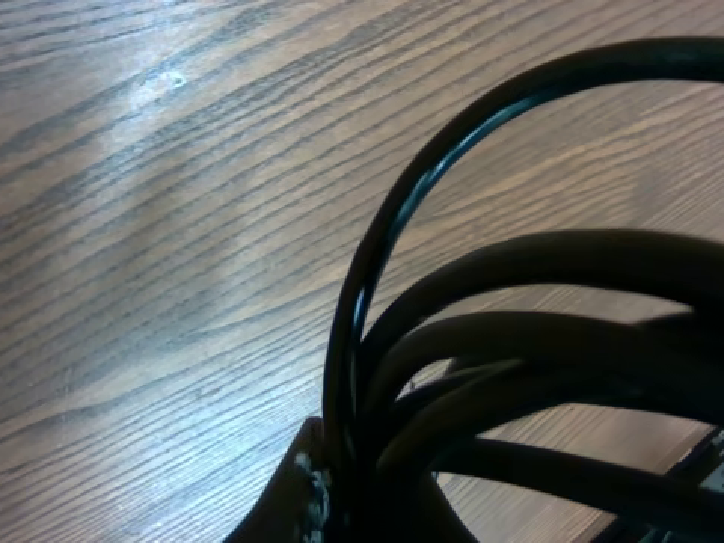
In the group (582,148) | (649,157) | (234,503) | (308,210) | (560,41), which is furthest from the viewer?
(649,157)

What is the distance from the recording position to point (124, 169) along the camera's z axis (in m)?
0.194

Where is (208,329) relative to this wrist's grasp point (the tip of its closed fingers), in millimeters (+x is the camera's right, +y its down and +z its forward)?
(-70, -7, 131)

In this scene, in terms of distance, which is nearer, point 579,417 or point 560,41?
point 560,41

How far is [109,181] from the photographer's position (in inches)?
7.57

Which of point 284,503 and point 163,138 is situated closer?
point 284,503

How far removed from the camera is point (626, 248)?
66 millimetres

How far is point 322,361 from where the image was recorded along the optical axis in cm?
26.0

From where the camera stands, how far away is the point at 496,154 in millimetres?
281

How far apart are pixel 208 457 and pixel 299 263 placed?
10.7 centimetres

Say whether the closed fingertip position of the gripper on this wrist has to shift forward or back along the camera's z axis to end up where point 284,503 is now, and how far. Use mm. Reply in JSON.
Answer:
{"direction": "back", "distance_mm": 33}

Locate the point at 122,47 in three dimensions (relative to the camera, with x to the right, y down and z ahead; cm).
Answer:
(-9.0, -8.4, 18.3)

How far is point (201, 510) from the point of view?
0.817ft

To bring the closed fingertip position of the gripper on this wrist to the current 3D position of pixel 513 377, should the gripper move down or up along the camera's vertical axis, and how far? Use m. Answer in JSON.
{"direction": "up", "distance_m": 0.018}

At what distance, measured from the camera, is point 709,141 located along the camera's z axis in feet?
1.244

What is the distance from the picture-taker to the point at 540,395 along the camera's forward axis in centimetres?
7.1

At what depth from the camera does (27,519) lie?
8.26 inches

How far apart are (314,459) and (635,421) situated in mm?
450

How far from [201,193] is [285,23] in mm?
81

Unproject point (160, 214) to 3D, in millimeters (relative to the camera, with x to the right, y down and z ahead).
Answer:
(-84, -24, 204)

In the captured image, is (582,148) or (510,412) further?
(582,148)

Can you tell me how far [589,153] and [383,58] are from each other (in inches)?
6.42

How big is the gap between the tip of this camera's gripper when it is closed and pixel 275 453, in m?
0.184

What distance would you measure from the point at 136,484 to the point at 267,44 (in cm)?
20.8

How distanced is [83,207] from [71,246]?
0.053ft

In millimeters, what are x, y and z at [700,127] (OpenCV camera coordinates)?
(259, -110, 369)

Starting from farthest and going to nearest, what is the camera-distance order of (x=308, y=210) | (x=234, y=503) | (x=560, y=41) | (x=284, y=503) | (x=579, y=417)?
(x=579, y=417), (x=560, y=41), (x=234, y=503), (x=308, y=210), (x=284, y=503)
